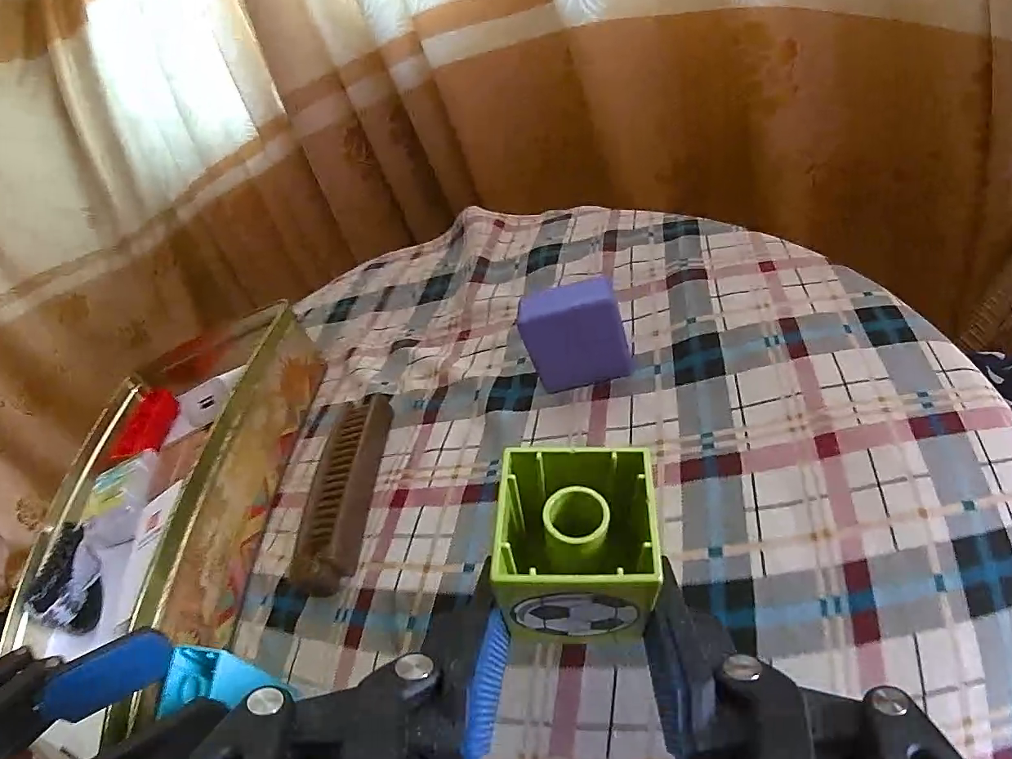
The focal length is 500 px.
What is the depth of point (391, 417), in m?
0.232
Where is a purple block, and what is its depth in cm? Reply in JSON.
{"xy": [576, 333], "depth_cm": 19.0}
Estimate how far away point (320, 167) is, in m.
0.526
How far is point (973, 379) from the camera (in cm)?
14.0
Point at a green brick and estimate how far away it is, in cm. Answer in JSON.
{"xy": [577, 542], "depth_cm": 9.2}
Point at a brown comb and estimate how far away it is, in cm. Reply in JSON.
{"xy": [343, 501], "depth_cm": 18.4}
